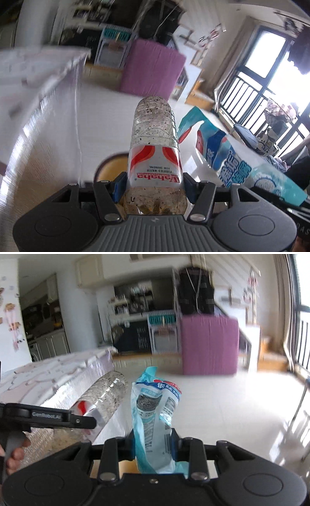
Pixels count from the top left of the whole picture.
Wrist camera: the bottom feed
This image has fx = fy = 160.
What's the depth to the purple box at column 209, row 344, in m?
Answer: 1.75
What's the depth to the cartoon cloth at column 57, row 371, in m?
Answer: 0.51
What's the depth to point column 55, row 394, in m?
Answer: 0.35
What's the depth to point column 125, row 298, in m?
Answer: 2.01
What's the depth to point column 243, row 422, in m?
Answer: 1.14
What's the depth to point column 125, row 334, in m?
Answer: 2.20
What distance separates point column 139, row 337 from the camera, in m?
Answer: 2.17
